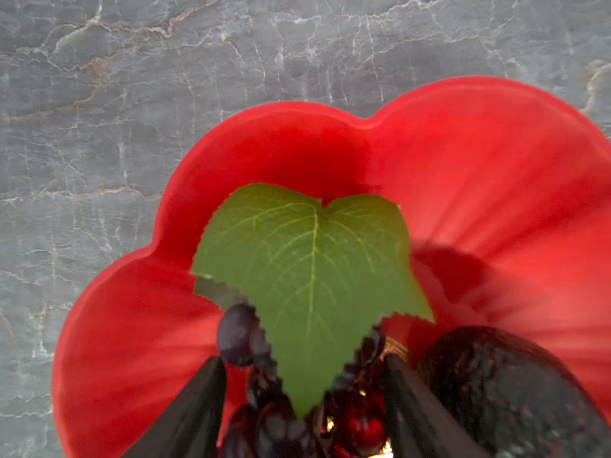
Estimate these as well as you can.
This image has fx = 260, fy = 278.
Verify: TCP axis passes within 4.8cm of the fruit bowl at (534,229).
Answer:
no
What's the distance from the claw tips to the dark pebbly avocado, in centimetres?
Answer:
6.8cm
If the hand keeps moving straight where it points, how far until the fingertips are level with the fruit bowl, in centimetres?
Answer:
2.7cm
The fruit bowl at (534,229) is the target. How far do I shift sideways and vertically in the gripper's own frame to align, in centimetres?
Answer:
9.4cm to the right / 4.1cm up
